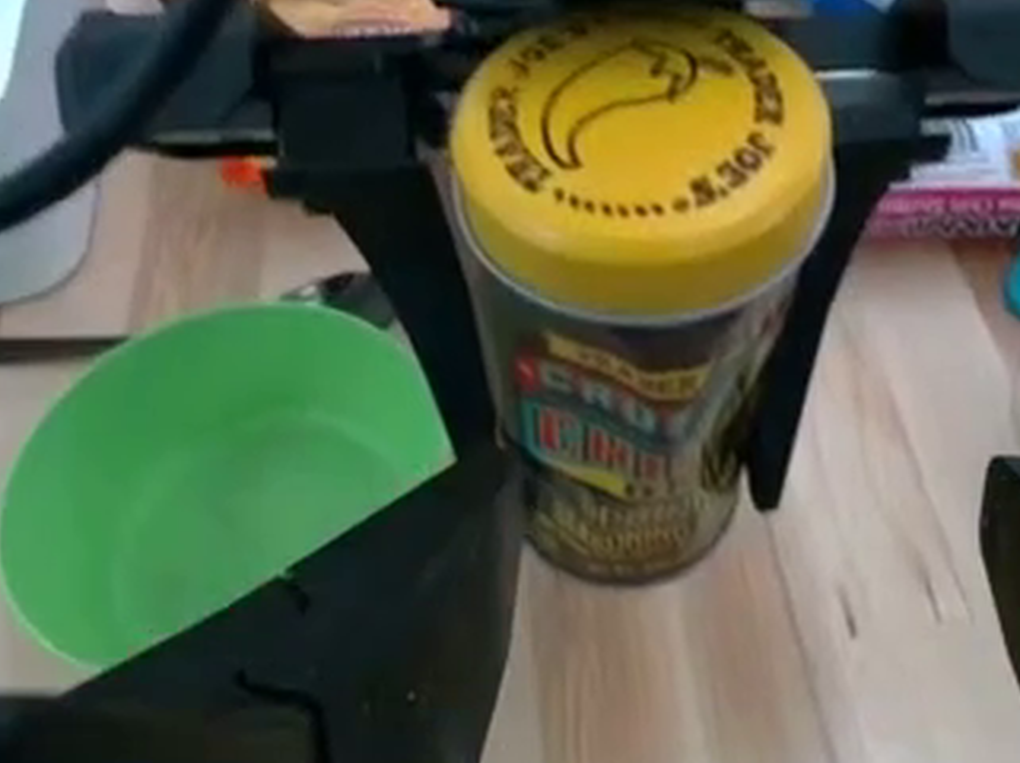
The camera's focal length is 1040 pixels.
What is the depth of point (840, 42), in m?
0.200
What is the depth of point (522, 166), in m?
0.128
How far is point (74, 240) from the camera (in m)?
0.384
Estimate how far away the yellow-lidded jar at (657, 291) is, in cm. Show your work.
Physical size ≈ 4.3 cm
Endpoints: (479, 308), (789, 280)
Size in pixels = √((789 − 479)² + (308 − 280)²) = 311 px
Distance = focal length × physical size / size in pixels = 1040 × 4.3 / 311 = 14.4 cm
